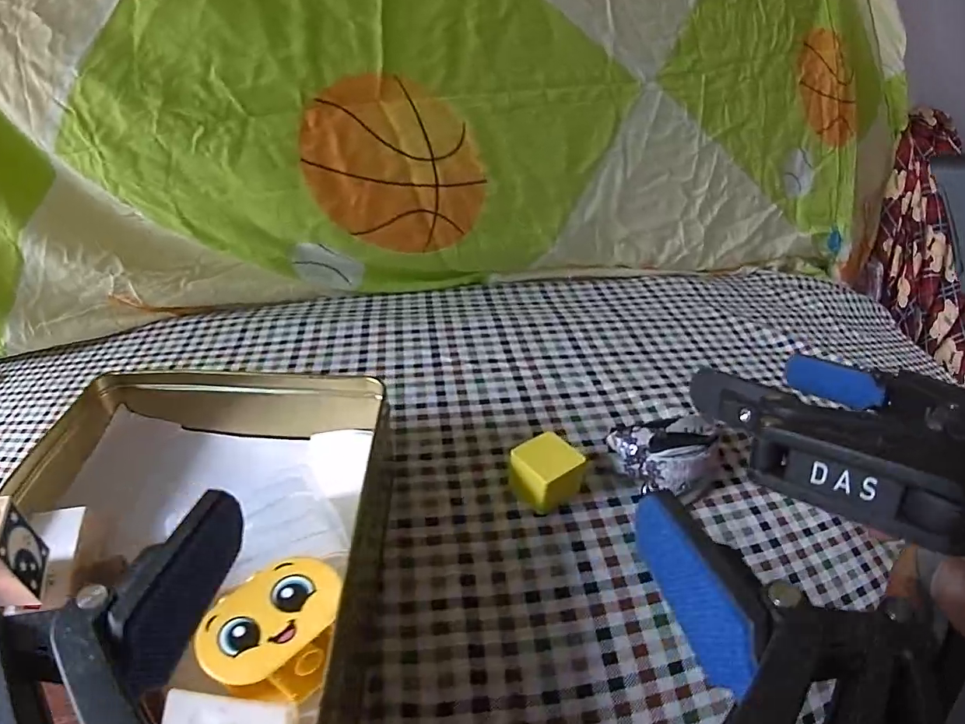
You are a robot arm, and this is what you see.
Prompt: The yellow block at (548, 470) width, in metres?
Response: 0.038 metres

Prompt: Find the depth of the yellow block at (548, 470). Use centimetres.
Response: 22.2 centimetres

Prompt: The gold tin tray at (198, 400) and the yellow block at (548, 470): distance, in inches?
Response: 8.1 inches

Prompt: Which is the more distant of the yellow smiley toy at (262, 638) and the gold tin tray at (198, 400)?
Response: The gold tin tray

